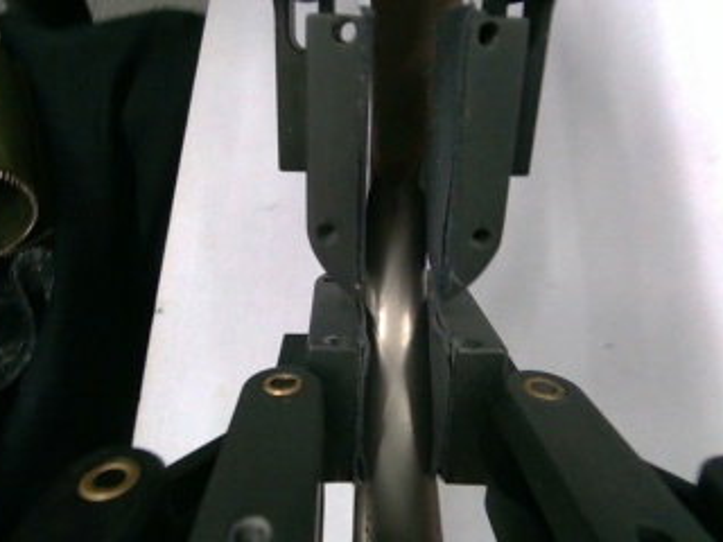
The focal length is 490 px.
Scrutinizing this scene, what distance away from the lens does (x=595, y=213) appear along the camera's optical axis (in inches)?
6.20

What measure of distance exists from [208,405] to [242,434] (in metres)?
0.08

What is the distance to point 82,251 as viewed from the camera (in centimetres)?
21.5

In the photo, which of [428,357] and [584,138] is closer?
[428,357]

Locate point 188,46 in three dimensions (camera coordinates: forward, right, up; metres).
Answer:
(0.253, -0.091, 0.118)

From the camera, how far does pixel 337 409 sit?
7.4 cm

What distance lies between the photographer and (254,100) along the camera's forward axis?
17.1 cm

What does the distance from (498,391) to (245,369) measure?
8.7 cm

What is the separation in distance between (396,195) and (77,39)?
0.840ft

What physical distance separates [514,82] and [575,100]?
12.8cm

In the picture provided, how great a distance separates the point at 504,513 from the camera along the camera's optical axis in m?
0.07

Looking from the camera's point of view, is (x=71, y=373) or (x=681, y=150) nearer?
(x=681, y=150)

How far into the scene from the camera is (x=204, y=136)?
0.543ft

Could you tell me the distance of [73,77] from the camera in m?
0.24

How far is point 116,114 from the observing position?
23.7 cm

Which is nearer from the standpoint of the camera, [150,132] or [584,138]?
[584,138]

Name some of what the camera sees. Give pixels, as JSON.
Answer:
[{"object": "brown utensil", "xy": [401, 68]}]

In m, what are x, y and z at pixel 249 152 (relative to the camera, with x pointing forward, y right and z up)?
(0.164, -0.038, 0.040)
